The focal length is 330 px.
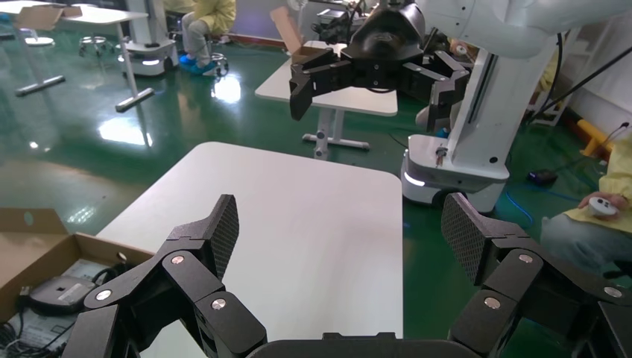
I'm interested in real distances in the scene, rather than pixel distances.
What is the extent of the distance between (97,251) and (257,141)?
198.7 centimetres

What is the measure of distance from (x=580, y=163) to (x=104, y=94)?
4.35 meters

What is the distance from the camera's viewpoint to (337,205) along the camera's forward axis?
0.74 m

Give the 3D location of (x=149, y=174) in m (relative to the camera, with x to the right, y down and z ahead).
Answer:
(-1.057, -0.056, 2.038)

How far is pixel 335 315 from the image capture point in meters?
0.51

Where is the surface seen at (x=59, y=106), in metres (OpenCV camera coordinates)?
(-2.236, -0.666, 2.787)

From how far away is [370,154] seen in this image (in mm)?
2559

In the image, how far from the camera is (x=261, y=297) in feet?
1.73

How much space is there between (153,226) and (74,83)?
3516mm

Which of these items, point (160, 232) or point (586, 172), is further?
point (586, 172)

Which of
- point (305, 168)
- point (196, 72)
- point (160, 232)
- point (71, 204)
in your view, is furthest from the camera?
point (196, 72)

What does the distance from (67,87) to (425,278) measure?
11.946ft

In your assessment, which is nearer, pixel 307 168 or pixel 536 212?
pixel 307 168

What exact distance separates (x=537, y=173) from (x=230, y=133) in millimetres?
2369

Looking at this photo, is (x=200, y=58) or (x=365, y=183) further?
(x=200, y=58)

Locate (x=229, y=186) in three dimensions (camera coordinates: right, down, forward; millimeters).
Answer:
(-206, 9, 768)

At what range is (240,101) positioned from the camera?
3.12 metres

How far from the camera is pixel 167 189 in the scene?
2.437 ft

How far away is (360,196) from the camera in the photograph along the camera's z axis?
2.561 ft

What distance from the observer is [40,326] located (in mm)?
458

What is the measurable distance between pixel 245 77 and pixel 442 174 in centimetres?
270.8

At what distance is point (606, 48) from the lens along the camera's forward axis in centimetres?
301.8

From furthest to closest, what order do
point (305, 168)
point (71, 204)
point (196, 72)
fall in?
point (196, 72)
point (71, 204)
point (305, 168)
